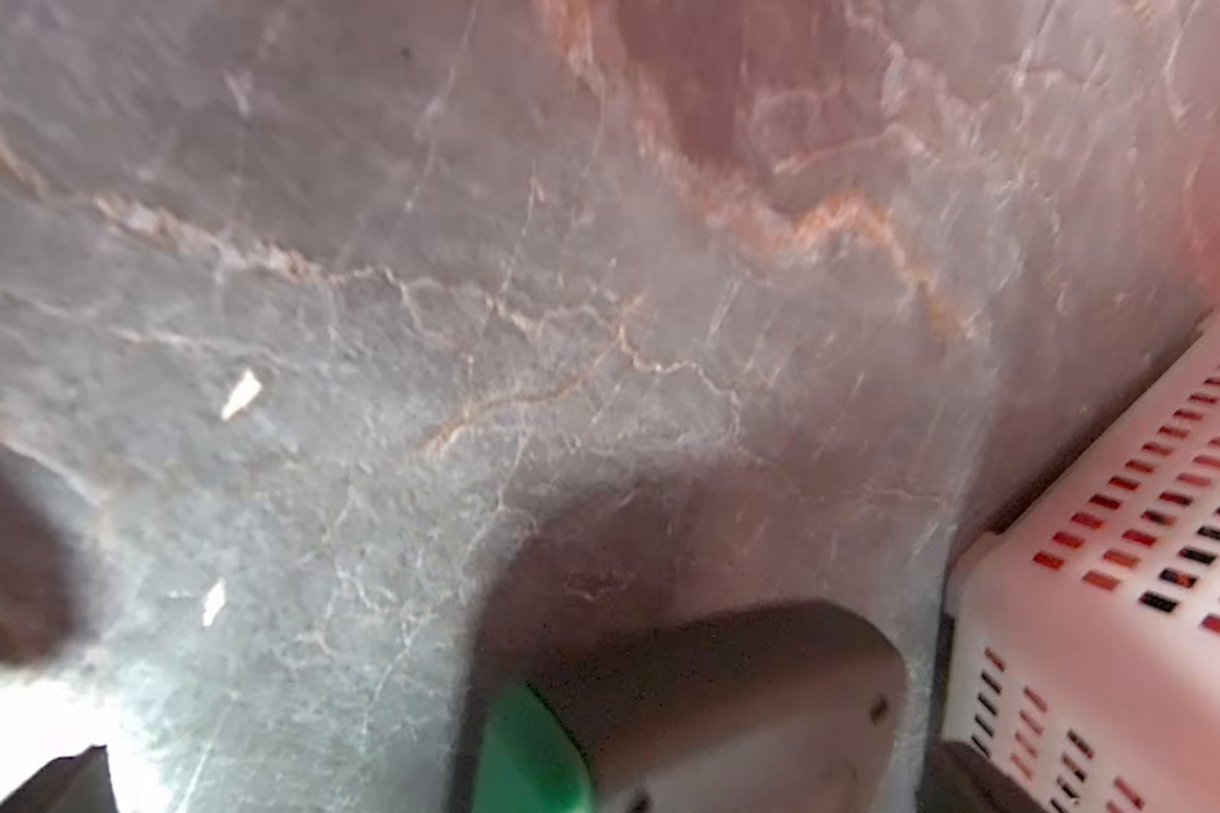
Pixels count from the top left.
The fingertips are 0.041 meters off the tabletop.
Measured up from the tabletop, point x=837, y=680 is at 0.036 meters.
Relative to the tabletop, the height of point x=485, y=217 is 0.000 meters.
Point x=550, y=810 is 0.031 meters above the tabletop.
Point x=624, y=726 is 0.029 meters above the tabletop.
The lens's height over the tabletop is 0.095 meters.
